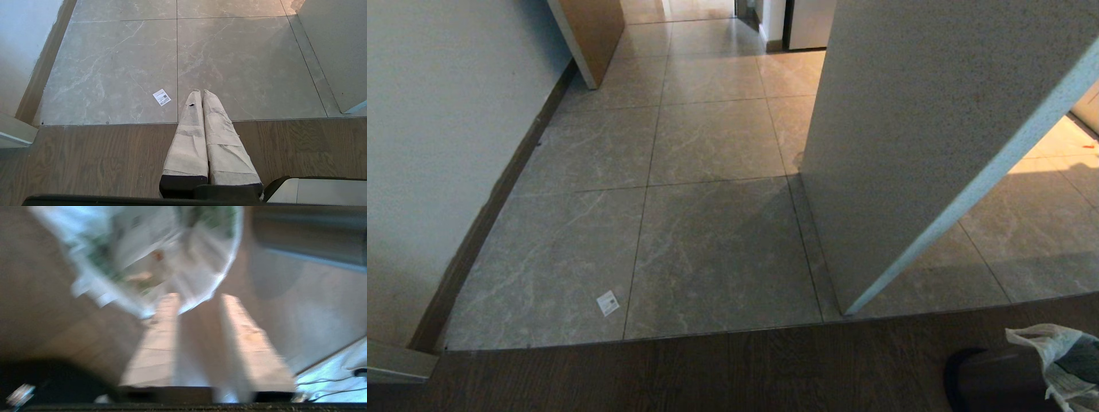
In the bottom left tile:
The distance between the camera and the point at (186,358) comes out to 28.4 in.
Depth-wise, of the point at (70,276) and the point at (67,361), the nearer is the point at (70,276).
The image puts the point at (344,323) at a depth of 33.3 in.
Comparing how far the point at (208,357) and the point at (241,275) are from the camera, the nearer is the point at (241,275).
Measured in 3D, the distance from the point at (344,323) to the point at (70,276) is 44.1 in.
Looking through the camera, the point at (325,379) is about 39.7 in away.
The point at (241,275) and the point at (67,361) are 24.8 in apart.
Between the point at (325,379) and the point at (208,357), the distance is 29.8 in.
